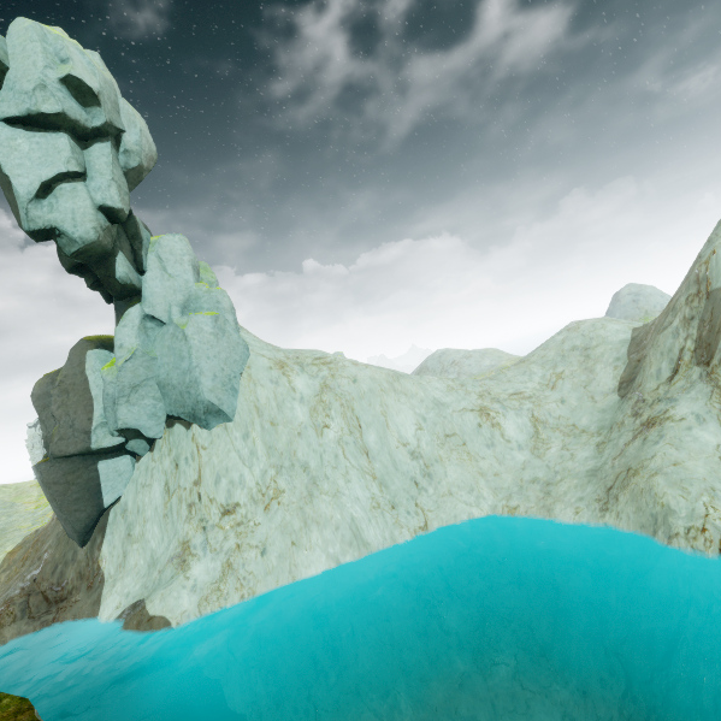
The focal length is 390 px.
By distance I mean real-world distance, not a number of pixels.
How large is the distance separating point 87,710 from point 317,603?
966 cm

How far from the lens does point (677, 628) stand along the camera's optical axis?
1187 centimetres

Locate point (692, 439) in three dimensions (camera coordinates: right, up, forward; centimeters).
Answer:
(1214, -292, 1409)

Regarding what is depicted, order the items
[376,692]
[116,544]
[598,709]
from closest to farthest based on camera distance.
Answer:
[598,709]
[376,692]
[116,544]

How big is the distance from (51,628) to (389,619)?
17.4m

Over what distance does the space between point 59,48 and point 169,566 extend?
24.6m

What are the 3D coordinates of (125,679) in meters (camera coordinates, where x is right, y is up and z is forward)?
(-9.53, -12.97, 15.43)

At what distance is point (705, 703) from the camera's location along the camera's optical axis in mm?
10708

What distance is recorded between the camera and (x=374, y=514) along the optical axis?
18.6 m

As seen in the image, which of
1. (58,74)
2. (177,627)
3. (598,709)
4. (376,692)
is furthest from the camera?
(58,74)

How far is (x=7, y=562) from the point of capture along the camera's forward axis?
993 inches

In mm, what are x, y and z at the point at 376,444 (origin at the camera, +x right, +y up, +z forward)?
(861, -4670, 21151)

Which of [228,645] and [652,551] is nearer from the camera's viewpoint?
[652,551]

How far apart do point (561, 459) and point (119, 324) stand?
23.8 m

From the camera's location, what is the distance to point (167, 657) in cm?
1545

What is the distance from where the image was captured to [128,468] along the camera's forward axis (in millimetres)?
22126

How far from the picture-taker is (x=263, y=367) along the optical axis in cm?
2312

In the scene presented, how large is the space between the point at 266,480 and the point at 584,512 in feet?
47.9

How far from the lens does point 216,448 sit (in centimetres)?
2075

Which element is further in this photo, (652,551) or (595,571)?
(595,571)

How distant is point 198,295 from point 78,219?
6726 millimetres

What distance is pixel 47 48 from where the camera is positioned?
57.2 feet

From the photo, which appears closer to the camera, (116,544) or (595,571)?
(595,571)
